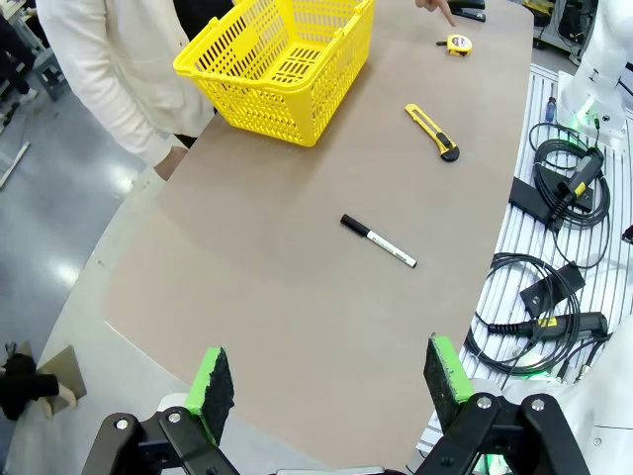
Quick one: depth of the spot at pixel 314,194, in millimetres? Somewhere near 596 millimetres.
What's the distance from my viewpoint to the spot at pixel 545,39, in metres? 1.719 metres or so.
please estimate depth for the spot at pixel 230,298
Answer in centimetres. Depth: 54.8 centimetres.
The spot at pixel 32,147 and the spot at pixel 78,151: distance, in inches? Best guess: 29.7 inches.
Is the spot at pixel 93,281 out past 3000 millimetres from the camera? no
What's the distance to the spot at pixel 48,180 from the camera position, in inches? Roughly 80.7 inches.
